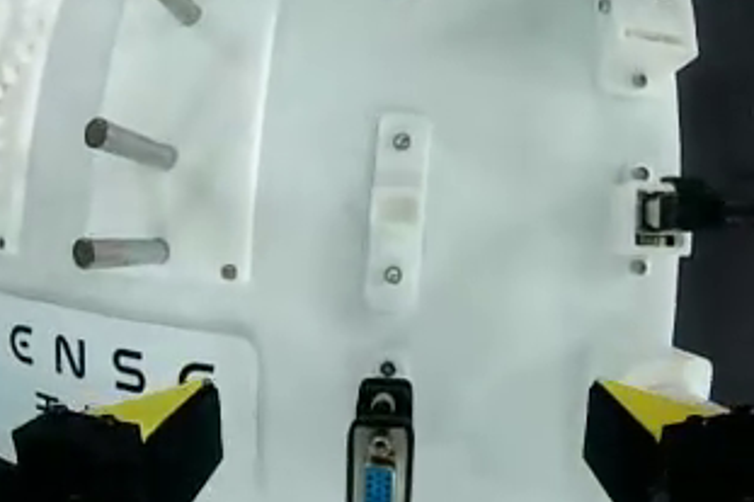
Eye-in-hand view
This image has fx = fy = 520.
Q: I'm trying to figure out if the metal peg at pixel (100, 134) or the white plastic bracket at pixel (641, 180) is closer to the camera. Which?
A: the metal peg
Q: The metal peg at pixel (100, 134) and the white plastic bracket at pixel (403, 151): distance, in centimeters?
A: approximately 8.8 cm
